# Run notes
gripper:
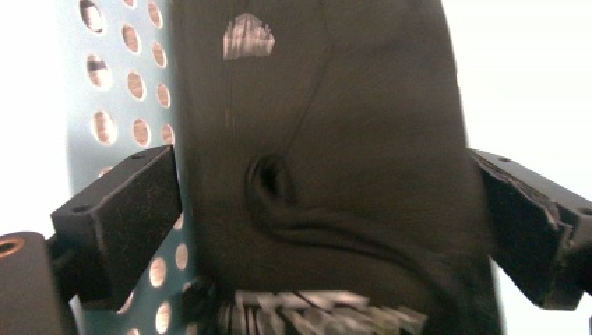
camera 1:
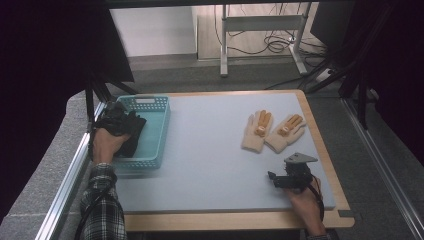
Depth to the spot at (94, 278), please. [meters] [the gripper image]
approximately 0.062 metres
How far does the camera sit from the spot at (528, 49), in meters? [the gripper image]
approximately 0.127 metres
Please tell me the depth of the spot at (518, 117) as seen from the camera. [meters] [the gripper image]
approximately 0.128 metres
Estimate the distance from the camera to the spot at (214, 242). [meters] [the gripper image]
approximately 0.130 metres
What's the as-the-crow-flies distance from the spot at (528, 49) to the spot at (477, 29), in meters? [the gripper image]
approximately 0.023 metres
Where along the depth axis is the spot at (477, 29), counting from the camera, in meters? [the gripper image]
approximately 0.128 metres
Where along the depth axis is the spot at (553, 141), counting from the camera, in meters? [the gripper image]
approximately 0.127 metres
